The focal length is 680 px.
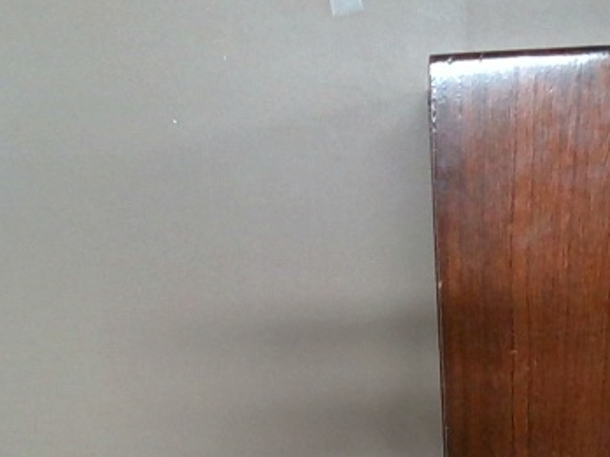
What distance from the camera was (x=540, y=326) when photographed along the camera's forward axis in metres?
0.337

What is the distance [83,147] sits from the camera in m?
0.589

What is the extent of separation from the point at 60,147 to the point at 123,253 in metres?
0.097

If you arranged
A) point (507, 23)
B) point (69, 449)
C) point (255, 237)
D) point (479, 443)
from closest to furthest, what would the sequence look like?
point (479, 443)
point (507, 23)
point (255, 237)
point (69, 449)

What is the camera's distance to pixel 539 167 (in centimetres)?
32.9

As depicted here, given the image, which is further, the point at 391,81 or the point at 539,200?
the point at 391,81

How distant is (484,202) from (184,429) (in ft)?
1.261

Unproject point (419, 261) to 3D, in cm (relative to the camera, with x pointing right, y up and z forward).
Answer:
(9.5, -2.7, 55.4)

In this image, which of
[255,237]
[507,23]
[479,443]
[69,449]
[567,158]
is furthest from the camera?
[69,449]

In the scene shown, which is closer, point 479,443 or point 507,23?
point 479,443

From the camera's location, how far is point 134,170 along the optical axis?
23.01 inches

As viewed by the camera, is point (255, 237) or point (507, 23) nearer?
point (507, 23)

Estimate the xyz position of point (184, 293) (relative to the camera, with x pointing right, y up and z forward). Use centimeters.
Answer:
(-10.0, -5.6, 59.0)

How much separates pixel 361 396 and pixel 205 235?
189 millimetres

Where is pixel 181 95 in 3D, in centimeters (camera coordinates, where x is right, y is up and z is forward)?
(-9.5, 10.4, 57.1)

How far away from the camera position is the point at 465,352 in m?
0.345

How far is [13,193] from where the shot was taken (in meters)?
0.604

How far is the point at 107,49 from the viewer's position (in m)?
0.576

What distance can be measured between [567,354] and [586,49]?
6.00 inches

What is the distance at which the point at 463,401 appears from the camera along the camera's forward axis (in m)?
0.348

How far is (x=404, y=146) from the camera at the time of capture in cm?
54.6

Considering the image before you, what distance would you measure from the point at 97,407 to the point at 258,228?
218 millimetres

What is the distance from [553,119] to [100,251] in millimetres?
404
